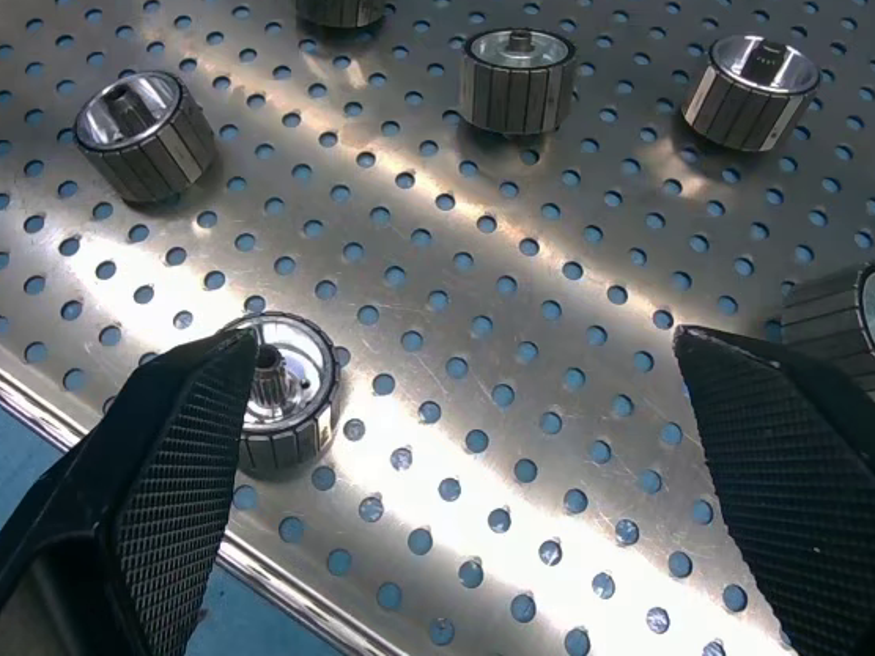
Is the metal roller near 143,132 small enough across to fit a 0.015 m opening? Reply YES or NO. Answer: NO
